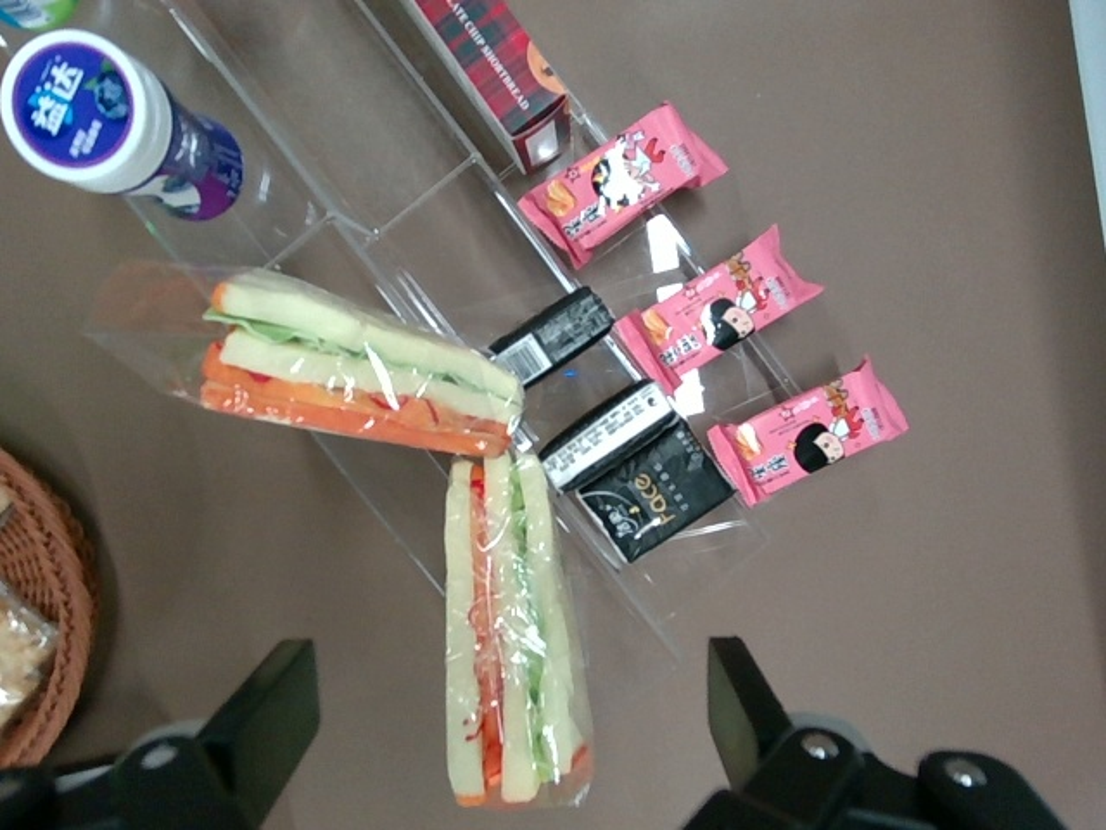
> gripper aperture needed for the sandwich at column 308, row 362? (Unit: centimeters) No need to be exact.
5 cm
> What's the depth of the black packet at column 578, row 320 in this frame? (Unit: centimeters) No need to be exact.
34 cm
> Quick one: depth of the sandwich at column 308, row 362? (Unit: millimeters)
248 mm
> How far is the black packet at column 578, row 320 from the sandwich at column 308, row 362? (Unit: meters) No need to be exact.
0.14 m
